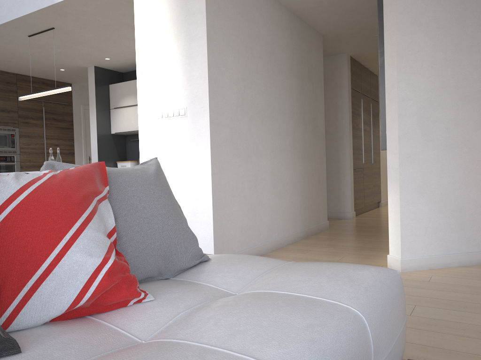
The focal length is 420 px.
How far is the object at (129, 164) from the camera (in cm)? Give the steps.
Edges: (117, 164), (138, 163)
Actual span ≈ 35.8 cm
Apparent span = sqrt((138 - 117)^2 + (164 - 163)^2) = 21 px
Distance from the camera = focal length * actual span / apparent span = 420 * 35.8 / 21 = 716.0 cm
